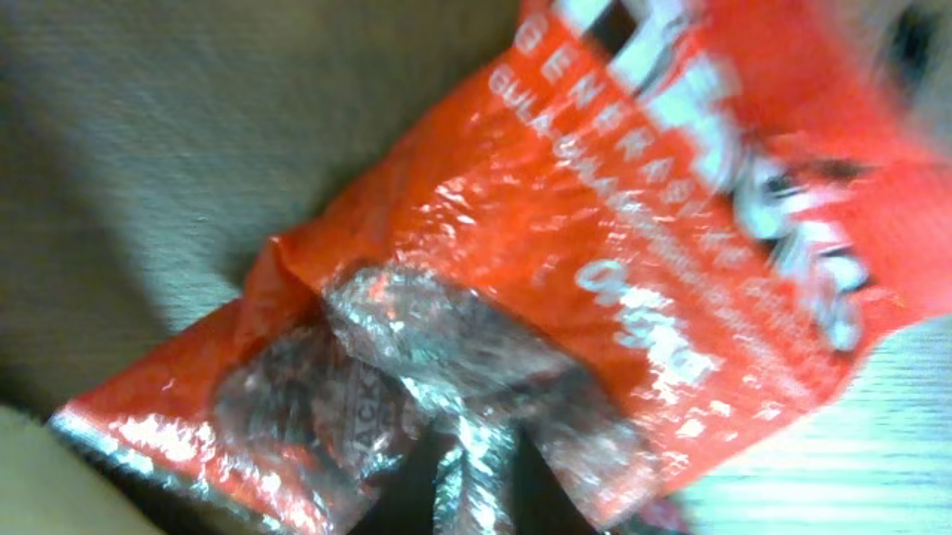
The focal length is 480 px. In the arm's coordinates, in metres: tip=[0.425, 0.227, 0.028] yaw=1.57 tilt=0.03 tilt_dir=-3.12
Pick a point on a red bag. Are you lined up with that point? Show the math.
Red bag: pixel (643, 186)
Going straight down, the gripper lands at: (470, 443)
Offset right in the picture ≈ 0.025 m
Offset up in the picture ≈ 0.053 m
Picture right, in the arm's axes = (cos(yaw), sin(yaw)) = (cos(1.57), sin(1.57)) = (0.001, 1.000)
Picture up, in the arm's axes = (-sin(yaw), cos(yaw)) = (-1.000, 0.001)
Move = offset right · picture right + offset up · picture up = 0.025 · (0.001, 1.000) + 0.053 · (-1.000, 0.001) = (-0.053, 0.025) m
Goal = tip + move = (0.425, 0.227) + (-0.053, 0.025) = (0.372, 0.252) m
Length of the move = √((-0.053)² + 0.025²) = 0.059 m
Lined up (within 0.02 m)? 0.059 ≥ 0.02, so no
